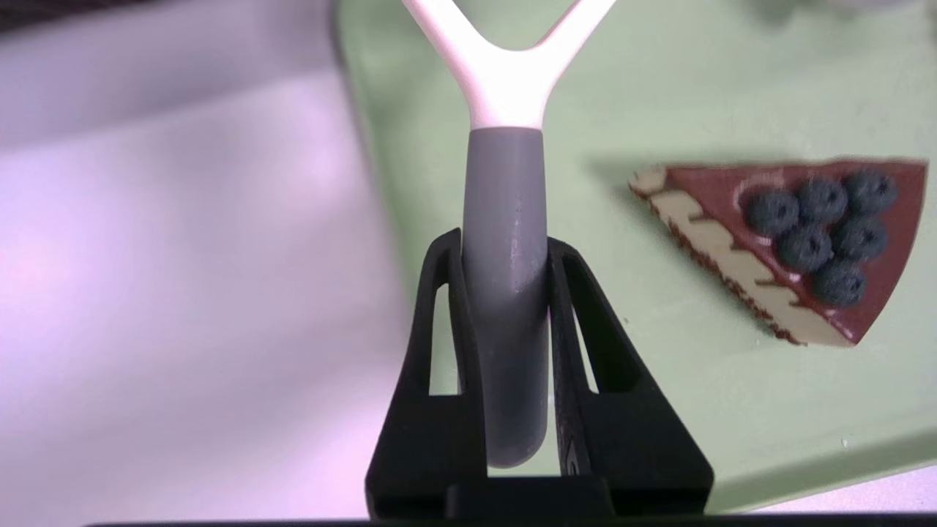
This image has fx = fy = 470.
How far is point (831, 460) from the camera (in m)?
0.204
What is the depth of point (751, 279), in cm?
17.9
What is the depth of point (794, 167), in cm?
16.1
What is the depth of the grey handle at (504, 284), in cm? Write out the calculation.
Actual size: about 9.1 cm
Endpoints: (504, 127), (506, 466)
Size in the image = sqrt((506 - 504)^2 + (466 - 127)^2) = 339 px
Distance = focal length * actual size / size in the image = 470 * 9.1 / 339 = 12.6 cm
